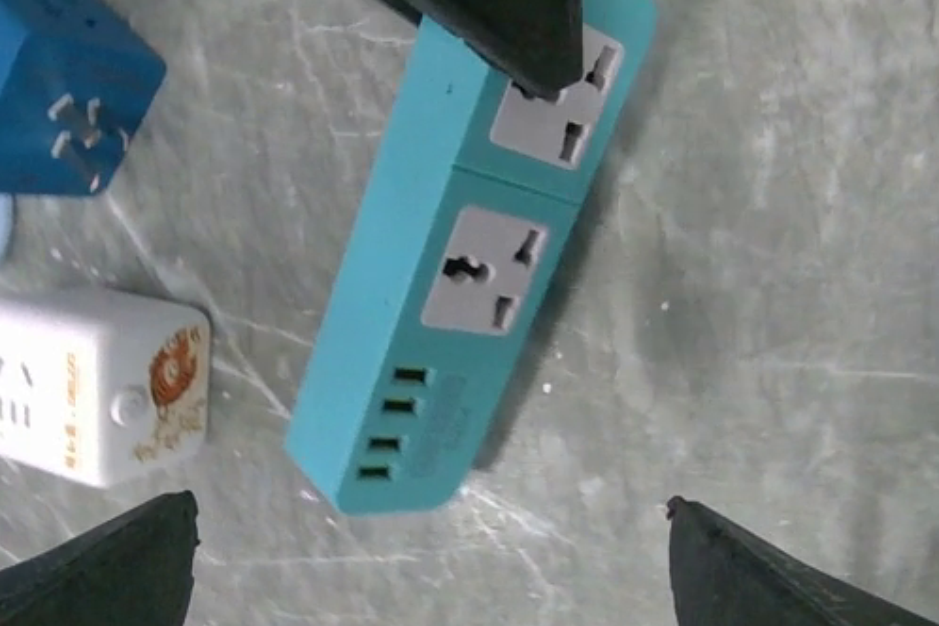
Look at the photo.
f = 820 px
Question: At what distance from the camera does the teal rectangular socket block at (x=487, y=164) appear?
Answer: 19.9 cm

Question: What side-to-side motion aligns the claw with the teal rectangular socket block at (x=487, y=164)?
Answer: 1.1 cm to the right

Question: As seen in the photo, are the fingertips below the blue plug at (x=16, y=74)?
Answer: yes

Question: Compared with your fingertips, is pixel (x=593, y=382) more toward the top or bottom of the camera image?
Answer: top

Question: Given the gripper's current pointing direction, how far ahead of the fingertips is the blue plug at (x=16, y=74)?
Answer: 14.8 cm

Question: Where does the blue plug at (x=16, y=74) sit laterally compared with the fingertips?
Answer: 13.1 cm to the left

